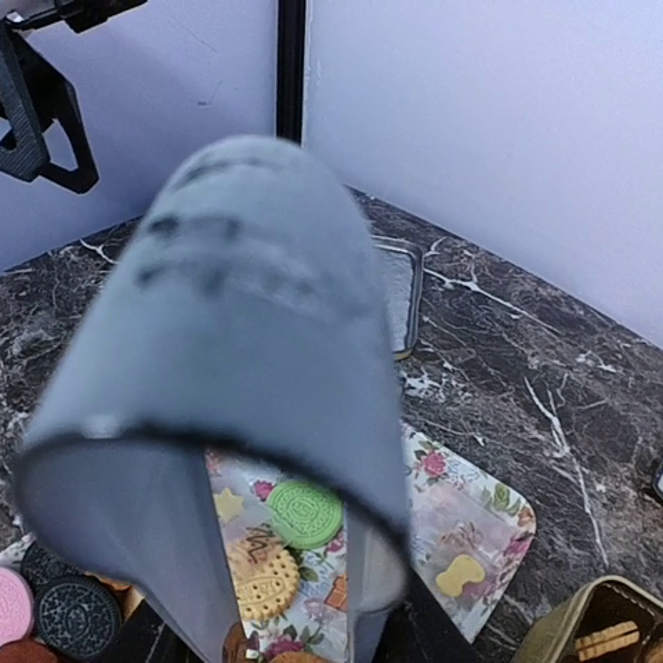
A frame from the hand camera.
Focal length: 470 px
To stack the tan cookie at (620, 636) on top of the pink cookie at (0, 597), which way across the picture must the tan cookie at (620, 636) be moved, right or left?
Left.

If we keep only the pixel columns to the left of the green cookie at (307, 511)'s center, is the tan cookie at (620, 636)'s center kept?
No.

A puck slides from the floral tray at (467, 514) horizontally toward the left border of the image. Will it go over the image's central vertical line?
Yes.

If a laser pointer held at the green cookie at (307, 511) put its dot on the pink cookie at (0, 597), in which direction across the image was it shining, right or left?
Left.

